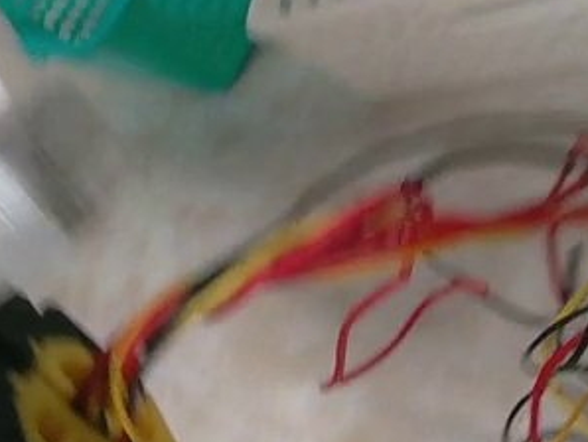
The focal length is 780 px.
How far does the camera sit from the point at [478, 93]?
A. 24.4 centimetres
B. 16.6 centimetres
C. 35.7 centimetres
C. 35.7 centimetres
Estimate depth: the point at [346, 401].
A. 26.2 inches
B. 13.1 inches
B. 13.1 inches
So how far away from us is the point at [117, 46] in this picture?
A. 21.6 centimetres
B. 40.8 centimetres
B. 40.8 centimetres
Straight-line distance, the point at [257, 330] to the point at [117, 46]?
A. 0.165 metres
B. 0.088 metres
A. 0.165 metres
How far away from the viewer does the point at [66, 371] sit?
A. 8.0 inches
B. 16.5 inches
A. 8.0 inches
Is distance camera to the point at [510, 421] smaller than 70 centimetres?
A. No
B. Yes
B. Yes
